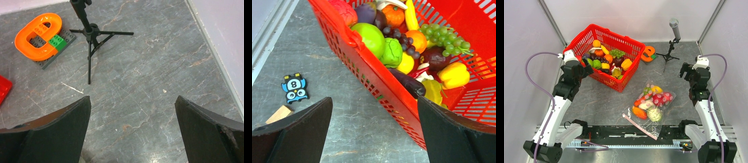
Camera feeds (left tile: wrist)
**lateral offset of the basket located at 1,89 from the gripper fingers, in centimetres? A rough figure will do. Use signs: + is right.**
-31

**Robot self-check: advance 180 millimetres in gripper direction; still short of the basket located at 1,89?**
No.

